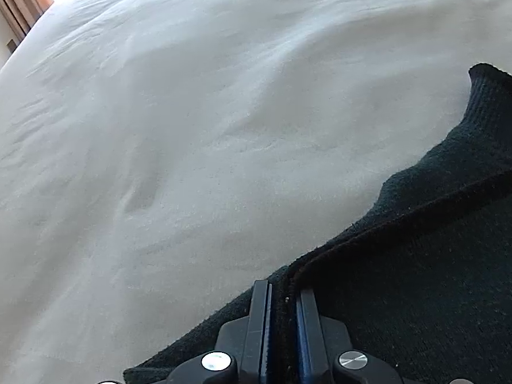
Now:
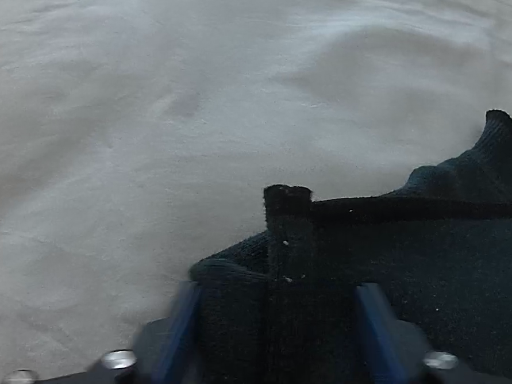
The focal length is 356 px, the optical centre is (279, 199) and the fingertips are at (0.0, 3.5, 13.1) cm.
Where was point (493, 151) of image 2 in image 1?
[486, 115]
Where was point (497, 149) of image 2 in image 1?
[490, 111]
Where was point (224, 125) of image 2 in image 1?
[180, 201]
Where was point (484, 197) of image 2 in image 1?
[484, 175]
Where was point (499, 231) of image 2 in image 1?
[502, 216]
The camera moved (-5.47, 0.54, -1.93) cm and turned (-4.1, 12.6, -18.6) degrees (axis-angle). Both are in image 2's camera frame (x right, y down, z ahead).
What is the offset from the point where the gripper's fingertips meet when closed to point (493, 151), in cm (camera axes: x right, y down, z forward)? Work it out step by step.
In image 1: (486, 115)
Lens distortion: too large to triangulate
Depth ≈ 19.4 cm
Right of the camera ≈ 13.5 cm
Down from the camera ≈ -3.0 cm
Offset = (right, down, depth) - fingertips = (13.5, -3.0, 19.4) - (0.0, 3.5, 13.1) = (13.5, -6.5, 6.3) cm
Would the fingertips close on that exact spot? no
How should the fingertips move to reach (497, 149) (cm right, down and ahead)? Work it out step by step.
In image 1: (490, 111)
Lens distortion: too large to triangulate
Depth ≈ 19.4 cm
Right of the camera ≈ 13.8 cm
Down from the camera ≈ -3.1 cm
Offset = (right, down, depth) - fingertips = (13.8, -3.1, 19.4) - (0.0, 3.5, 13.1) = (13.8, -6.6, 6.3) cm
Would the fingertips close on that exact spot? no
